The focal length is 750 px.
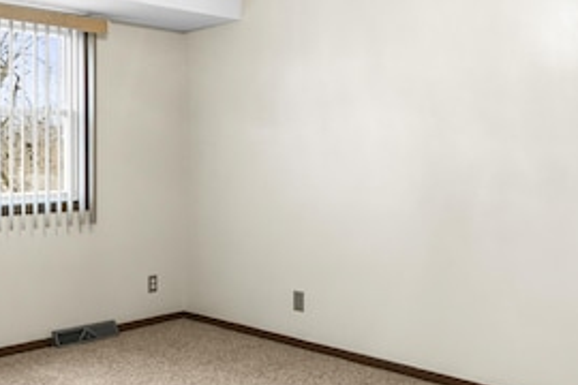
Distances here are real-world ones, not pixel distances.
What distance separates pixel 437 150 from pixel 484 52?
1.76 feet

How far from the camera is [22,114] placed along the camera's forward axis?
4.44m

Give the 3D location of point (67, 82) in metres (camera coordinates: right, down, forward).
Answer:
(-1.41, -0.70, 4.70)

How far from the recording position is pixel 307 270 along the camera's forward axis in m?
4.73

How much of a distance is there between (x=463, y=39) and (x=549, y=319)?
1.46 meters

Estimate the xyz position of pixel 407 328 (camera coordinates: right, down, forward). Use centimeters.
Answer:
(65, 76, 424)

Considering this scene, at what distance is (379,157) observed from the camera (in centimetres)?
435

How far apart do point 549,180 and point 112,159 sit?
2719 mm

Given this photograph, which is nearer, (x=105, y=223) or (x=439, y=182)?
(x=439, y=182)

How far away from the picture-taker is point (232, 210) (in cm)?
518

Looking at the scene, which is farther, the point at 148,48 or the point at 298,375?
the point at 148,48

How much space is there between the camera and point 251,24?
5005mm

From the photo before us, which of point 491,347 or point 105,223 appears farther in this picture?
point 105,223

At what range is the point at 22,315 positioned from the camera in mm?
4448

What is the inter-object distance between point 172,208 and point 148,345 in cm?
111

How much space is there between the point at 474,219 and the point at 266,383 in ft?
4.51

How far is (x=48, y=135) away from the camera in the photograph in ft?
15.1

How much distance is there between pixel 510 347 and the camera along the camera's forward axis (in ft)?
12.6

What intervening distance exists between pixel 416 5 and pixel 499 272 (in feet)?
4.85

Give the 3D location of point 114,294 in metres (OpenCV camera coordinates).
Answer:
(-1.20, 0.70, 5.00)

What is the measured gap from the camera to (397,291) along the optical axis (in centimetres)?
429
